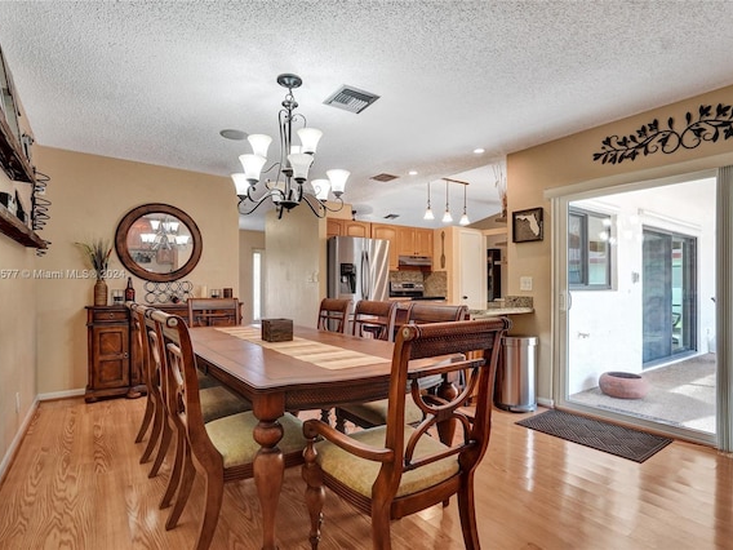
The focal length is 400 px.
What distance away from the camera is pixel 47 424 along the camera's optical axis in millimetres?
3226

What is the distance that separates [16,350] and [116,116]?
187 centimetres

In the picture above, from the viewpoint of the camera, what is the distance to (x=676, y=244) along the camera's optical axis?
11.7 ft

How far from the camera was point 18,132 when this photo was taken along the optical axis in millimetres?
2512

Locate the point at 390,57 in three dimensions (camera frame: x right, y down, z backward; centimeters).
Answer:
(14, -127, -233)

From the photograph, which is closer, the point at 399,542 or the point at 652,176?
the point at 399,542

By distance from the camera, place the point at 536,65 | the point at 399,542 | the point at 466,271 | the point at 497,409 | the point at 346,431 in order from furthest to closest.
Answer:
the point at 466,271, the point at 497,409, the point at 346,431, the point at 536,65, the point at 399,542

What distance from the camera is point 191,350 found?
57.1 inches

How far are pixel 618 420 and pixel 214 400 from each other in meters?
3.04

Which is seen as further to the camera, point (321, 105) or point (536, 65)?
point (321, 105)

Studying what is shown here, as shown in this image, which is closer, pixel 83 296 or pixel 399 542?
pixel 399 542

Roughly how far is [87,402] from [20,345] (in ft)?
3.43

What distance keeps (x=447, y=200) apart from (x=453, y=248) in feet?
2.69

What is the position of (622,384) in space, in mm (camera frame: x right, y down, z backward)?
(2309, 981, -3565)

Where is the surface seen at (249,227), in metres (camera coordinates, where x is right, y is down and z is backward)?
(-2.55, -1.03, -8.83)

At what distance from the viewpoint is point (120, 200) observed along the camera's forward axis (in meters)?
4.25

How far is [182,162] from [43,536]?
3508 mm

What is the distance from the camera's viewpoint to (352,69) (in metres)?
2.46

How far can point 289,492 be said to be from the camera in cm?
215

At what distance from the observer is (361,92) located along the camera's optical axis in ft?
9.00

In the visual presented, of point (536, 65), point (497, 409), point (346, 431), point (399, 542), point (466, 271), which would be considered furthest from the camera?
point (466, 271)

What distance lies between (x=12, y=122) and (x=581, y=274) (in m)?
4.42

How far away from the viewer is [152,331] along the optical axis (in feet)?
6.45
